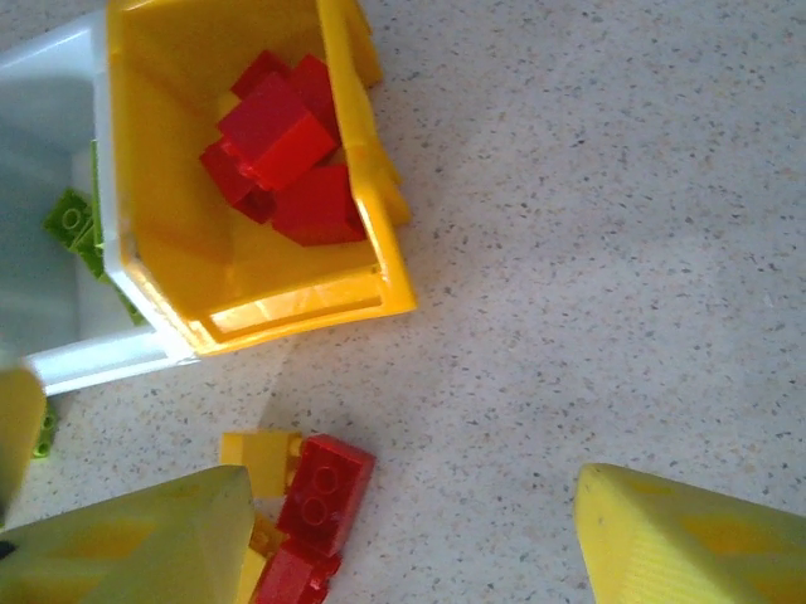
Question: If the robot turned its wrist camera as little as possible so that the yellow lego at (270, 453) just slipped out of view, would it turn left or right?
Answer: right

Question: Splitting the image down the middle and listing items per half, on which half's list, right or left, does the yellow lego at (270, 453) appear?
Answer: left

Question: Gust hitting the yellow-orange bin at (236, 286) on its outward-facing side: would it move left or right in the photo?
Answer: right

